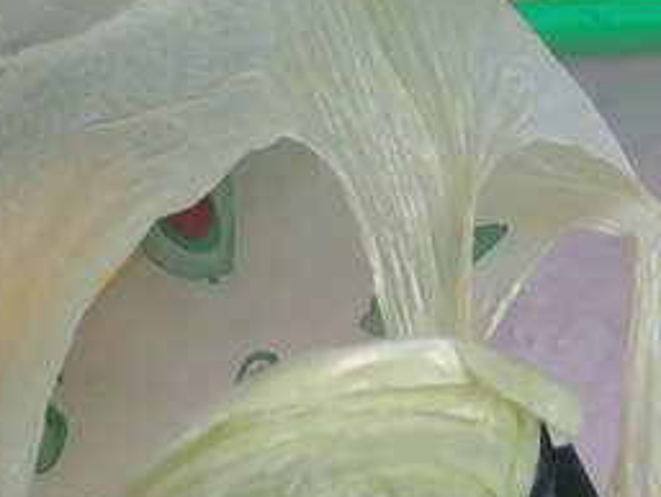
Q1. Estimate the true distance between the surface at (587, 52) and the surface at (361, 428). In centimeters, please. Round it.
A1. 43

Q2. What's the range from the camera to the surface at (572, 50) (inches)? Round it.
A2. 19

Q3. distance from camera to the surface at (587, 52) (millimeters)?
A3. 485

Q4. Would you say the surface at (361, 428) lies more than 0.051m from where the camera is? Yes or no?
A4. yes

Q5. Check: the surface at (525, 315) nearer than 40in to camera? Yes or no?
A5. yes

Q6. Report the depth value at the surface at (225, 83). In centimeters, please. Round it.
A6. 23

